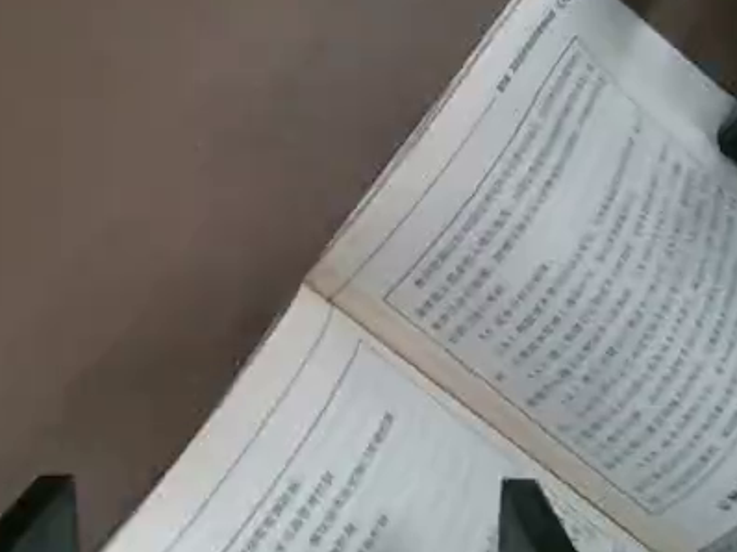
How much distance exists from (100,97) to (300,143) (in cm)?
6.7

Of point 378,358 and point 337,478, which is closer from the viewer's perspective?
point 337,478

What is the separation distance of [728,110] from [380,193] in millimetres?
163

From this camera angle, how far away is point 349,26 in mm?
253

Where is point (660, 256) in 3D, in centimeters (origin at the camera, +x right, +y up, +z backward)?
(9.5, 0.7, -24.0)

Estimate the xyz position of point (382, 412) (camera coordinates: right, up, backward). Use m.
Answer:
(0.004, -0.040, -0.212)

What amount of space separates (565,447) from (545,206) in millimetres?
78

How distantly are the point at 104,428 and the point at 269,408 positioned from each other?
0.058 meters

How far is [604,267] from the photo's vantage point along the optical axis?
233mm

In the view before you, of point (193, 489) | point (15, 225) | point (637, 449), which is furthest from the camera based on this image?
point (637, 449)

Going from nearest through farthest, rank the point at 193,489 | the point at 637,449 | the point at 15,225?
1. the point at 193,489
2. the point at 15,225
3. the point at 637,449

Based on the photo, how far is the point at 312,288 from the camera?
0.232 metres

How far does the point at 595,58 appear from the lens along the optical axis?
262mm

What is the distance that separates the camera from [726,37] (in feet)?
0.979

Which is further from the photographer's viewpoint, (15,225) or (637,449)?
(637,449)

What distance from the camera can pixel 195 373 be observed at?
0.226m

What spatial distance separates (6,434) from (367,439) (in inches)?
4.23

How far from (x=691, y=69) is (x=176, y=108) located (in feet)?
0.666

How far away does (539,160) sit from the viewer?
0.232 meters

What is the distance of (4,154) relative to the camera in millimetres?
216

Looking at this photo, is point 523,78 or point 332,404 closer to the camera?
point 332,404

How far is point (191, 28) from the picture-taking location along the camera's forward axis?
237mm

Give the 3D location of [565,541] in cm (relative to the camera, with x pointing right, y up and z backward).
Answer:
(3.1, -4.3, -11.8)
